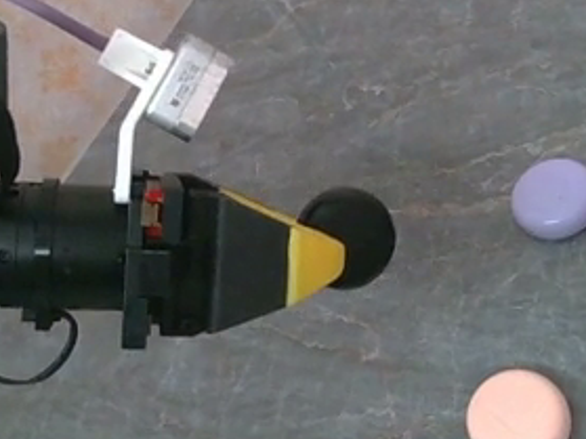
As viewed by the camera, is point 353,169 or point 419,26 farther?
point 419,26

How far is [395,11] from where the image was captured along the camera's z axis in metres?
0.66

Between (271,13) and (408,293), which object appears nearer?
(408,293)

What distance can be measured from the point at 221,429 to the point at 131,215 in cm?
22.5

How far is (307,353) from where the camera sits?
515 mm

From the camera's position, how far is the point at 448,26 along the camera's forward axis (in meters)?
0.62

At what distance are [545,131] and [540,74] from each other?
4.9cm

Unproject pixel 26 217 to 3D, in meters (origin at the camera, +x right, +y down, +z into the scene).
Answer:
(-0.108, -0.001, 0.331)

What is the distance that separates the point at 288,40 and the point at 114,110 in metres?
0.27

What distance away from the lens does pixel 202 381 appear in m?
0.55

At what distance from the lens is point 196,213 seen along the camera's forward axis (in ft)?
1.15

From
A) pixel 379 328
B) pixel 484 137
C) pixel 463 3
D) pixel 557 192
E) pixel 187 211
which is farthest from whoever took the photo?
pixel 463 3

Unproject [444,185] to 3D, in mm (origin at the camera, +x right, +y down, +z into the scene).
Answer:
(97, -22, 533)

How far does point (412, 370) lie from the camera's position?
471 millimetres

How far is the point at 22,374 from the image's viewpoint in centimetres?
64.7

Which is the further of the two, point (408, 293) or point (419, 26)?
point (419, 26)

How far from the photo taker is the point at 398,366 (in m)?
0.48

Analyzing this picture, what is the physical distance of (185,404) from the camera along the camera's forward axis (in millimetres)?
544

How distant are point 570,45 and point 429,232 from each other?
0.16 meters

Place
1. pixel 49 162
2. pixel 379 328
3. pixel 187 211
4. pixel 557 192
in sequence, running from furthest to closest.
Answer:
1. pixel 49 162
2. pixel 379 328
3. pixel 557 192
4. pixel 187 211

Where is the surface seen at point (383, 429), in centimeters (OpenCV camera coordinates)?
(4.9, 11.4, 46.1)

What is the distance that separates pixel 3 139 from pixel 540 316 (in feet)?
0.95

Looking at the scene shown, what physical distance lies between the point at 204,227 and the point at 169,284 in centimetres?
3.0
